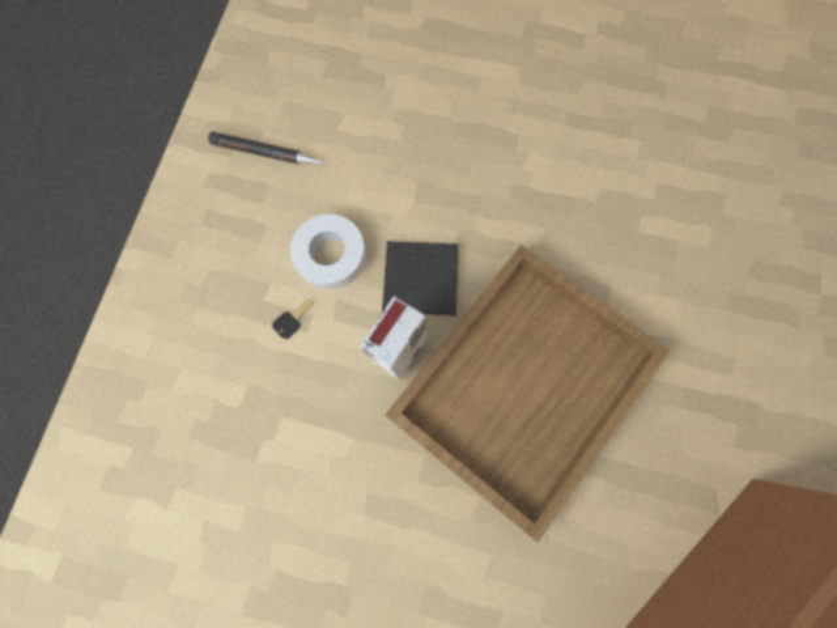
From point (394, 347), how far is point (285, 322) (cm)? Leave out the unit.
14
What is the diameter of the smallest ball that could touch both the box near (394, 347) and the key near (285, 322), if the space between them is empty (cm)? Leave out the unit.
7
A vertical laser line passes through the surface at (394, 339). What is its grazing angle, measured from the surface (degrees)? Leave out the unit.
90
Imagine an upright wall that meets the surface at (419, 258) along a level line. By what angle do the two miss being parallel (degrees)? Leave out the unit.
90
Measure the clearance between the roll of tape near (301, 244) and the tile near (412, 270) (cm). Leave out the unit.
2
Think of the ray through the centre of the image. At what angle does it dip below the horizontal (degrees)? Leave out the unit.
77
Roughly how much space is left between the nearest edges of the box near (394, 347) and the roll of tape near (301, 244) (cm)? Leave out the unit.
6
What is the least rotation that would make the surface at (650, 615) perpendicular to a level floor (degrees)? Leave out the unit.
0
